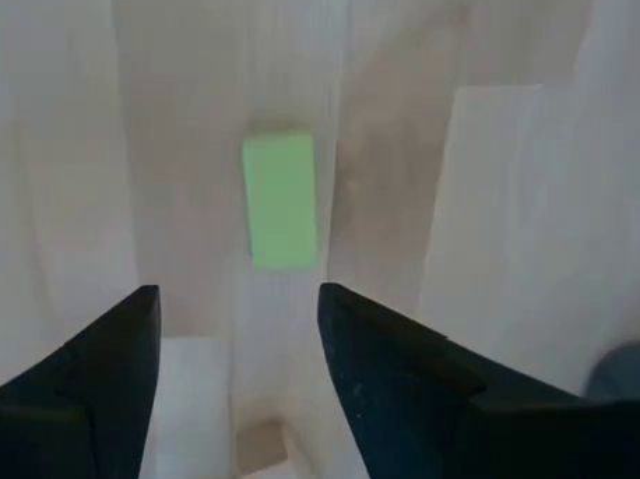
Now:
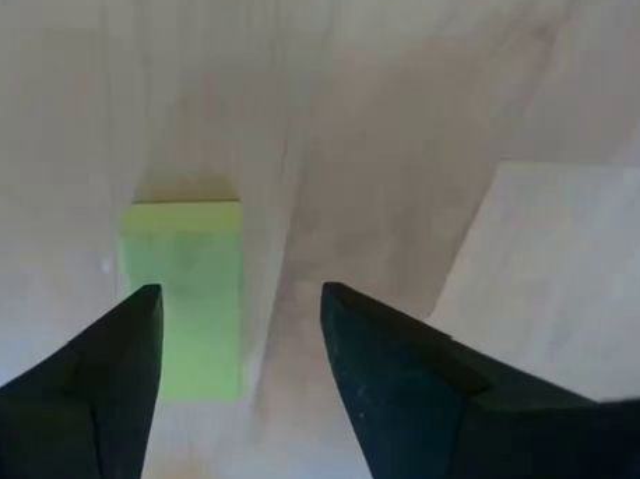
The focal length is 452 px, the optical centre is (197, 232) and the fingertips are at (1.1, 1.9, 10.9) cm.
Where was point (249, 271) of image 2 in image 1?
[315, 178]
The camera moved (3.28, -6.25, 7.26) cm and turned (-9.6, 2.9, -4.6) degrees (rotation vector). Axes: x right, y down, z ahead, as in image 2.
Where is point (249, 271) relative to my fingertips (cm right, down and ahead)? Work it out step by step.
In image 1: (315, 178)
Lens distortion: small
Without the rotation = (315, 178) rotated by (9.6, -2.9, 4.6) degrees = (301, 109)
Disparity in y = 109 - 271 = -162 px
Pixels from centre = 109 - 232 = -123 px
Depth = (focal length * move down - pixels from centre * move ahead) / disparity = (452 * (-6.25) - (-123) * 7.26) / (-162) = (-2825 - (-892.98)) / (-162) = -1932.02 / (-162) = 11.9 cm
Right of the camera = (x - centre x) * depth / focal length = (249 - 197) * 11.9 / 452 = 1.4 cm
Down from the camera = (y - centre y) * depth / focal length = (271 - 232) * 11.9 / 452 = 1.0 cm
From the fingertips = (right, down, depth) - fingertips = (1.4, 1.0, 11.9) - (1.1, 1.9, 10.9) = (0.3, -0.9, 1.0) cm
Between the fingers? maybe
